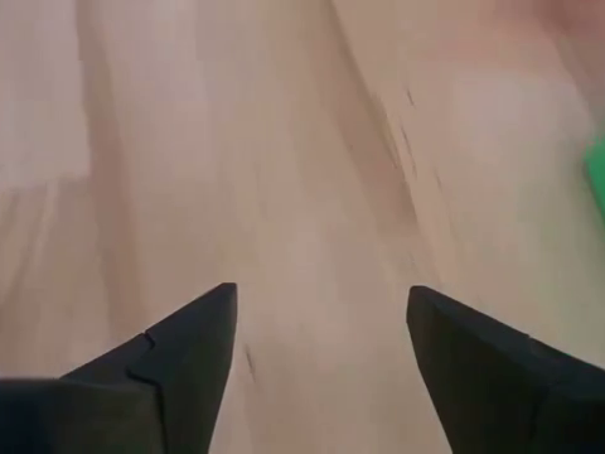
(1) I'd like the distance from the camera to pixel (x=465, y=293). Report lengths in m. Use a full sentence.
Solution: In this image, the depth of pixel (x=465, y=293) is roughly 0.177 meters.
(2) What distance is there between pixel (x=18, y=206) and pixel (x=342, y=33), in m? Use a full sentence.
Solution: The distance of pixel (x=18, y=206) from pixel (x=342, y=33) is about 0.181 meters.
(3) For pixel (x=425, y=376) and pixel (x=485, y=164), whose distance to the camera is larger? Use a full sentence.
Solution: Between pixel (x=425, y=376) and pixel (x=485, y=164), the object deeper in the scene is pixel (x=485, y=164).
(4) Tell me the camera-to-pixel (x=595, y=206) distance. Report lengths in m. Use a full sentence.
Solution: Looking through the camera, pixel (x=595, y=206) is about 0.196 meters away.
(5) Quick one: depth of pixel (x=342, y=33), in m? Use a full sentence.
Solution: From the lens, pixel (x=342, y=33) is about 0.222 meters away.
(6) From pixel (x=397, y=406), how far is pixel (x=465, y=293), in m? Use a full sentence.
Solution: The 3D distance between pixel (x=397, y=406) and pixel (x=465, y=293) comes to 0.056 meters.
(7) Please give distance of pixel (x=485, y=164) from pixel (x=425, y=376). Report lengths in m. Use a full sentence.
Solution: The straight-line distance between pixel (x=485, y=164) and pixel (x=425, y=376) is 0.136 meters.
